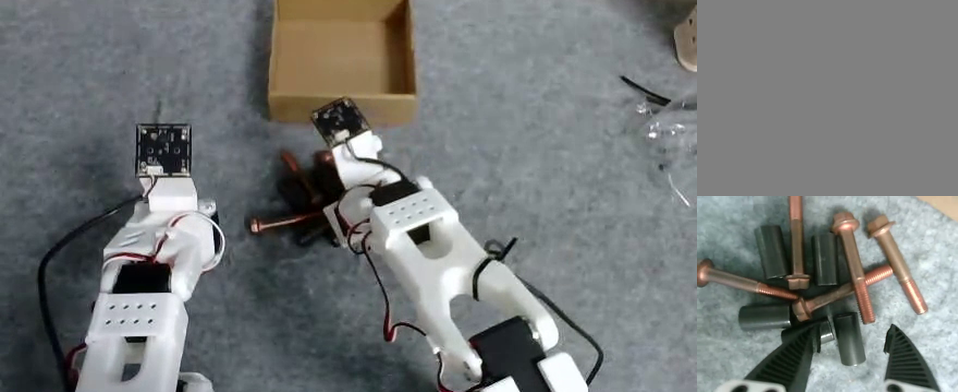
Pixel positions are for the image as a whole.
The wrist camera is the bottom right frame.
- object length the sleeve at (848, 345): 3.6 centimetres
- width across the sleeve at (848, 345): 1.7 centimetres
